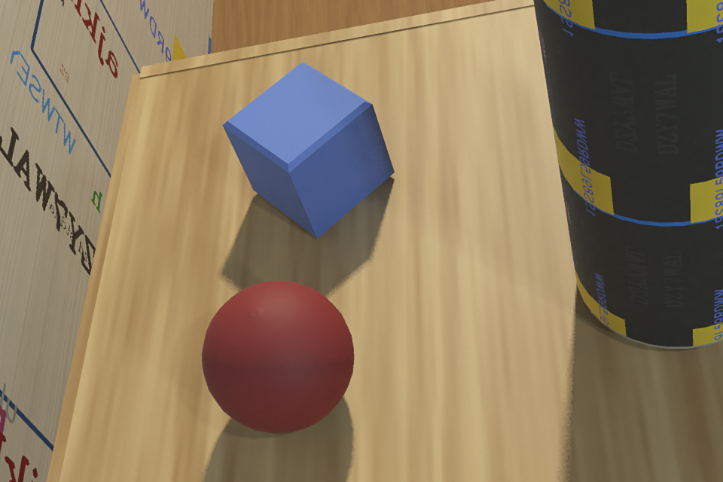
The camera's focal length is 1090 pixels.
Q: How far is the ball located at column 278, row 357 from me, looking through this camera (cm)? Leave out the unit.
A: 26.6
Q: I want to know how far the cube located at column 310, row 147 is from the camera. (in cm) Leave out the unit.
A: 31.4
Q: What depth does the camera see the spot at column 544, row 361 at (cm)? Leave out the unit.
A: 28.9
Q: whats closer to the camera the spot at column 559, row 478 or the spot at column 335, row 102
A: spot at column 559, row 478
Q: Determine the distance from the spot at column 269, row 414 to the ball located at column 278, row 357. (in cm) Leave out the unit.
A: 1.6
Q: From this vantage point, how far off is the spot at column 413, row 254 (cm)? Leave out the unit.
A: 32.3
